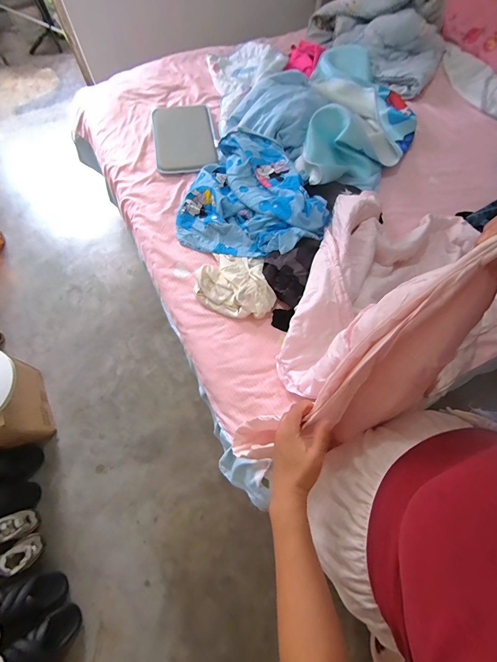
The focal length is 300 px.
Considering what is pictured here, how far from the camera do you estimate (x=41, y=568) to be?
1064 mm

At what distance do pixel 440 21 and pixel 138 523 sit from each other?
2555 millimetres

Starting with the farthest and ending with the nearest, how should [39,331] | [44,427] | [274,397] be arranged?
[39,331] > [44,427] > [274,397]

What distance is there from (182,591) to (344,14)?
2495 mm

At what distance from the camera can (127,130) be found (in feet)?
4.149

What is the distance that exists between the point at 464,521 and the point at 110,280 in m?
1.691

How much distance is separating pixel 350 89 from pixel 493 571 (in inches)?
65.50

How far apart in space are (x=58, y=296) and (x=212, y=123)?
111.0 centimetres

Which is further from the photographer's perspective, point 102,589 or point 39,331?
point 39,331

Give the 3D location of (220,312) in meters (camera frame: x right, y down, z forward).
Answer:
(-0.082, -0.054, 0.892)

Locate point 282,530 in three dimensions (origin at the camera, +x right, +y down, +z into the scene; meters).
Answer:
(0.041, 0.239, 0.363)

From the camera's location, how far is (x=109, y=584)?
109.8 cm

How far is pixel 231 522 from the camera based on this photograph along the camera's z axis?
1.171 m

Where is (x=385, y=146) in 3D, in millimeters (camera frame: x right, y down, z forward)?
(523, -705, 1157)

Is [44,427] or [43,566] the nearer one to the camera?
[43,566]

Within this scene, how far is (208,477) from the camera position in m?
1.233

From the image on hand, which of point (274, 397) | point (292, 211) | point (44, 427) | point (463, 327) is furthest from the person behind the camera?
point (44, 427)

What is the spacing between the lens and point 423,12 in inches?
52.91

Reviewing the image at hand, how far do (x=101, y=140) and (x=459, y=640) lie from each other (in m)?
1.649

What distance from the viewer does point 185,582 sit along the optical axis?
1.071 m

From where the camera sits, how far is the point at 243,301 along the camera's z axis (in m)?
0.855

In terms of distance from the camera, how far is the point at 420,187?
44.98 inches

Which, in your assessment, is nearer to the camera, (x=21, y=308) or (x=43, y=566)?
(x=43, y=566)
